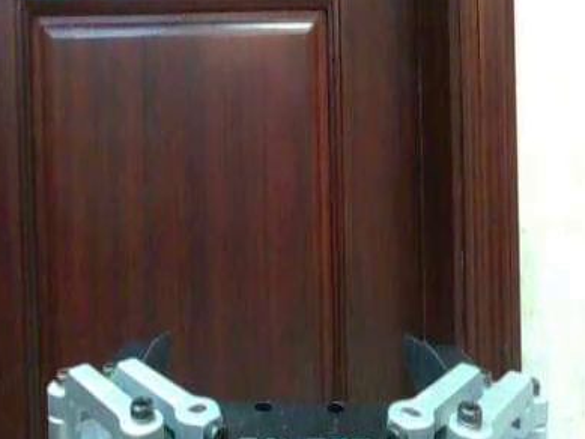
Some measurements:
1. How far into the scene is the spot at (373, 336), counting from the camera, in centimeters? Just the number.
75.4
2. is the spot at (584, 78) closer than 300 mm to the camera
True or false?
False.
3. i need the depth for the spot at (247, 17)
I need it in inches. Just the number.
27.9
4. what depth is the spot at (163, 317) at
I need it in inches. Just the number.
27.9
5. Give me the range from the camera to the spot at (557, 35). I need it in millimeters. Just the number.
667
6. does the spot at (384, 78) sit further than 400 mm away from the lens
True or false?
True.
